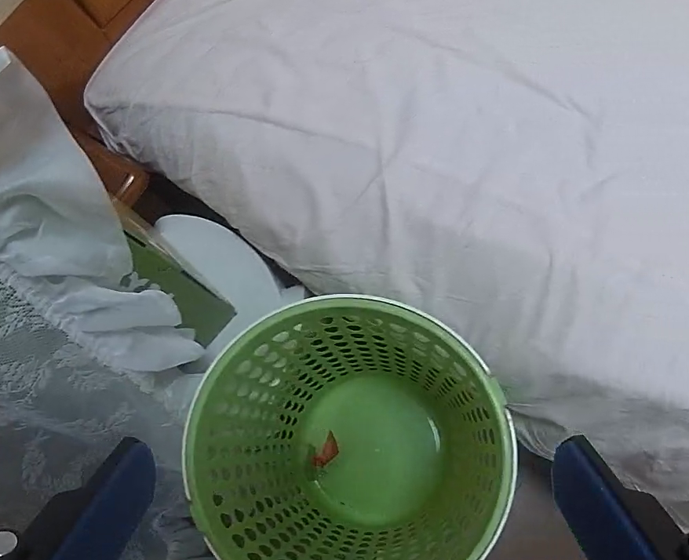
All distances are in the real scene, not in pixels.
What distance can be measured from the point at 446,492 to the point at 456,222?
31.3 cm

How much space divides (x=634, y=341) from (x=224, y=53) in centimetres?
54.7

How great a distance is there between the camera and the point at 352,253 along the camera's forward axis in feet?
1.49

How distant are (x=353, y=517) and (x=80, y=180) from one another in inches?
20.01

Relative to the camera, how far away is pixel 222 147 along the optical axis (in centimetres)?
51.0

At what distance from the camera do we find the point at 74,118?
2.121ft

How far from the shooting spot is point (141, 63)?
1.893 feet

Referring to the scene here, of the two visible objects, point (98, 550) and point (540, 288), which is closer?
point (98, 550)

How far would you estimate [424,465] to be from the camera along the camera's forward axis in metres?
0.57

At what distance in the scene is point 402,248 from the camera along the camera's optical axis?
17.19 inches

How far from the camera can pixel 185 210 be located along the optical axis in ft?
2.00

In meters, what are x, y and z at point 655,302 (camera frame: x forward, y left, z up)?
(0.361, -0.272, -0.016)

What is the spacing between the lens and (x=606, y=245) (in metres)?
0.39

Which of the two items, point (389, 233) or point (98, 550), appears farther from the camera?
point (389, 233)

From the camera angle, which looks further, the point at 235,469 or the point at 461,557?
the point at 235,469

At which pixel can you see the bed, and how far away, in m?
[588, 143], 0.425 m

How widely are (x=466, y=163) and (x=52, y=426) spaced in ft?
1.43

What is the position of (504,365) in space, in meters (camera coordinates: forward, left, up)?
(0.404, -0.141, -0.074)
